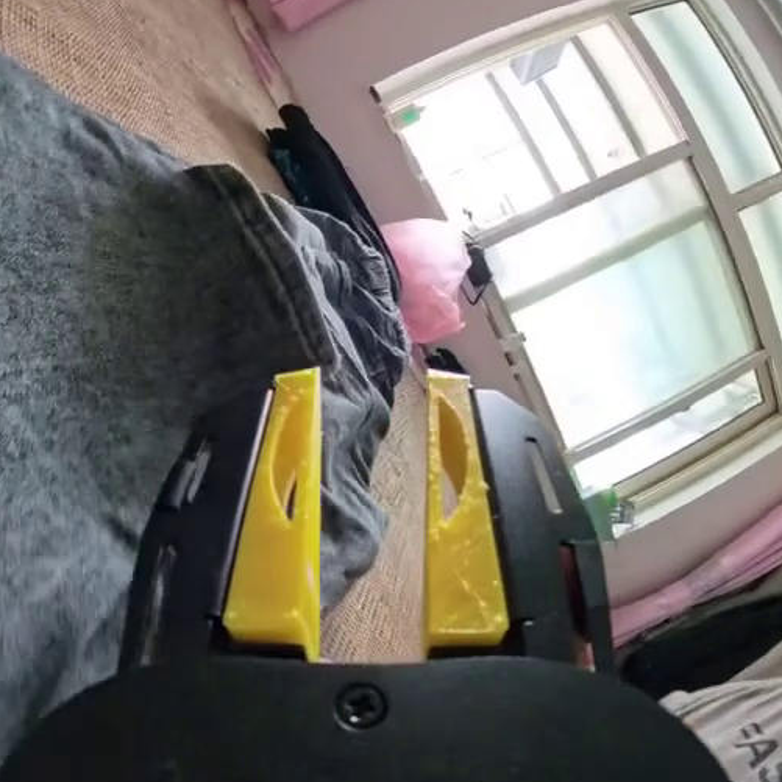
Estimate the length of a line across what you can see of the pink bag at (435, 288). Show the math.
True size ≈ 28.6 cm
Edges: (419, 218), (446, 335)
Size in the image = √((446 - 419)² + (335 - 218)²) = 120 px
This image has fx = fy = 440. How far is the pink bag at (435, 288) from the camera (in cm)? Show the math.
Distance from the camera = focal length · true size / size in the image = 440 · 28.6 / 120 = 104.9 cm
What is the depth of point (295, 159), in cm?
60.3
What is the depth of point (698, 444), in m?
1.52
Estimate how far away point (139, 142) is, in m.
0.23
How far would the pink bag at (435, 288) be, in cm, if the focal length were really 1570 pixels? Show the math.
Distance from the camera = focal length · true size / size in the image = 1570 · 28.6 / 120 = 374.2 cm
